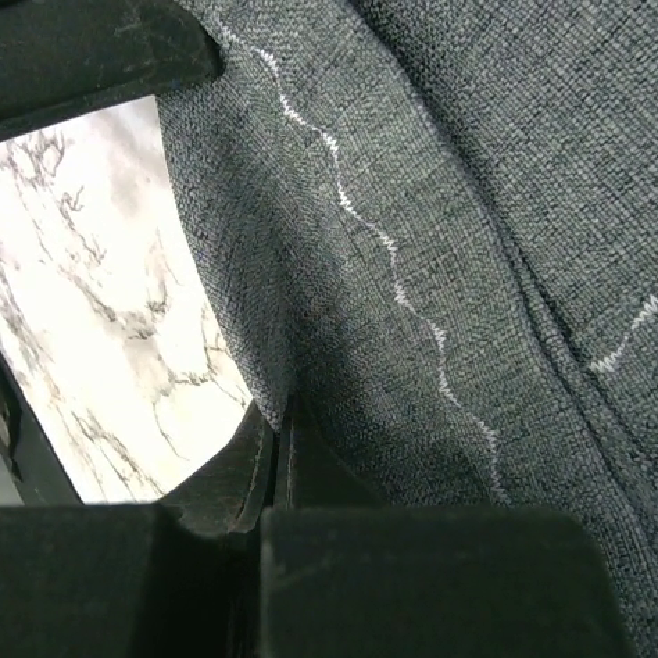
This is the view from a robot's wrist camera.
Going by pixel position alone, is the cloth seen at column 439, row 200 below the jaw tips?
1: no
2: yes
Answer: 1
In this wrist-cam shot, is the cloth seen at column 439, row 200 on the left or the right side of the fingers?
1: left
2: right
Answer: 2
